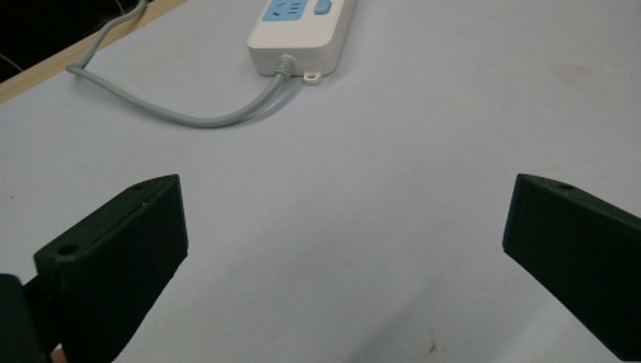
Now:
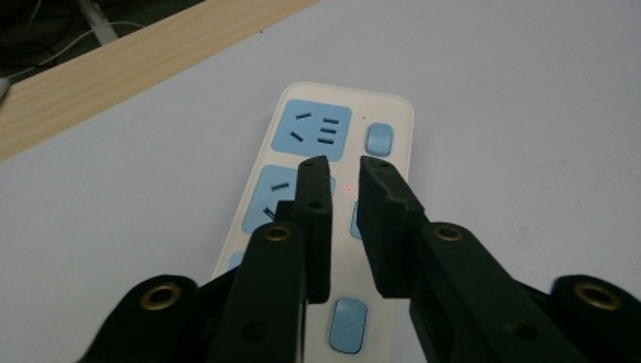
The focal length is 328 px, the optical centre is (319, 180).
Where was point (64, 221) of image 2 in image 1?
[190, 30]
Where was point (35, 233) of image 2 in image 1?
[178, 36]
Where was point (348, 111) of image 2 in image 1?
out of view
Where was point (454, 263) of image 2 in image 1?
on the gripper
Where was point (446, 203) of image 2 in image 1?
out of view
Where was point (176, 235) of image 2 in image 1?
[245, 25]
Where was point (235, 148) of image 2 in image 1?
out of view
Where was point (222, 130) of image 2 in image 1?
out of view
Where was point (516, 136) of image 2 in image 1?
out of view
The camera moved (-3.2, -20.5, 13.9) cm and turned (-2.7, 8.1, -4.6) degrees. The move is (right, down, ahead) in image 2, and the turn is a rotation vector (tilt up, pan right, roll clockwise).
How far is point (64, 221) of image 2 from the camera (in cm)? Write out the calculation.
In image 1: (190, 30)
Lens distortion: small
Without the rotation = (190, 30) rotated by (2.7, -8.1, 4.6) degrees = (144, -13)
Shift in y = -13 - 221 = -234 px
Pixels from centre = -13 - 180 = -193 px
Depth = (focal length * move down - pixels from centre * move ahead) / shift = (328 * (-20.5) - (-193) * 13.9) / (-234) = (-6724 - (-2682.7)) / (-234) = -4041.3 / (-234) = 17.3 cm
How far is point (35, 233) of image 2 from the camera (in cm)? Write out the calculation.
In image 1: (178, 36)
Lens distortion: small
Without the rotation = (178, 36) rotated by (2.7, -8.1, 4.6) degrees = (129, -8)
Shift in y = -8 - 233 = -241 px
Pixels from centre = -8 - 180 = -188 px
Depth = (focal length * move down - pixels from centre * move ahead) / shift = (328 * (-20.5) - (-188) * 13.9) / (-241) = (-6724 - (-2613.2)) / (-241) = -4110.8 / (-241) = 17.1 cm
